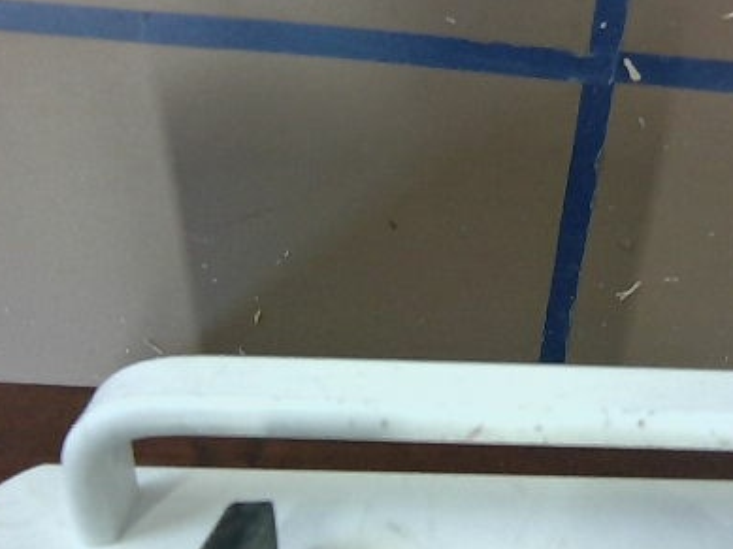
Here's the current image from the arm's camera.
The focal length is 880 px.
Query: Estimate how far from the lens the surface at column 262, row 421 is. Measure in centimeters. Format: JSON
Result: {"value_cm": 14.7}
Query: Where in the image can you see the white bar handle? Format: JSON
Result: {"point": [553, 412]}
